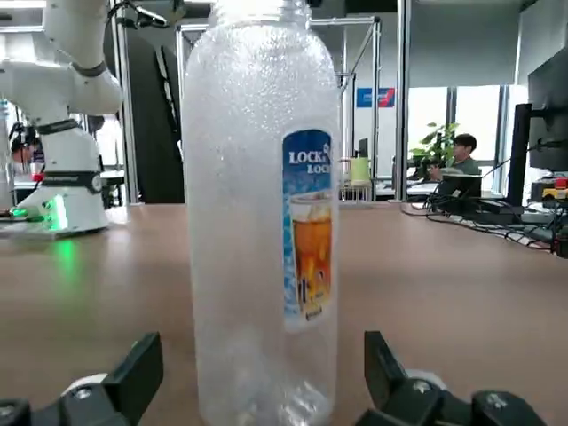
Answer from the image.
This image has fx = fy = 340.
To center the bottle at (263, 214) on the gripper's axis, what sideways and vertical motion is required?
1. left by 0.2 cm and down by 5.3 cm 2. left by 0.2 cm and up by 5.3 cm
2
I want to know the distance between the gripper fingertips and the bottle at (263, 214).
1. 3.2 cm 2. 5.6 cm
2
